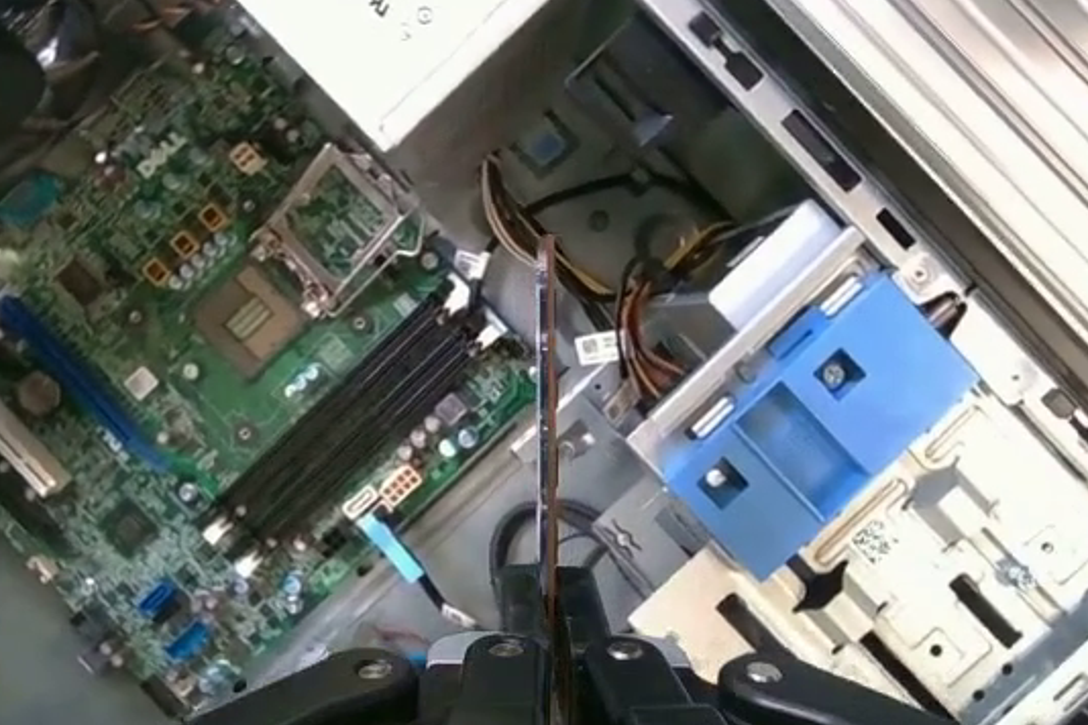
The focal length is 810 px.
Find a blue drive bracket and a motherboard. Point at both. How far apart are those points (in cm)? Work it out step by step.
Blue drive bracket: pixel (850, 385), depth ≈ 21.8 cm
Motherboard: pixel (216, 365), depth ≈ 37.6 cm
Offset in the image plane ≈ 22.6 cm
Depth offset = 37.6 - 21.8 = 15.8 cm
Straight-line distance = sqrt(offset in the image plane^2 + depth offset^2) = sqrt(22.6^2 + 15.8^2) = 27.6 cm
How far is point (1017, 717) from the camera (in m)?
0.221
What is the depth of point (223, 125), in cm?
37.2
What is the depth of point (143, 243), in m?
0.375
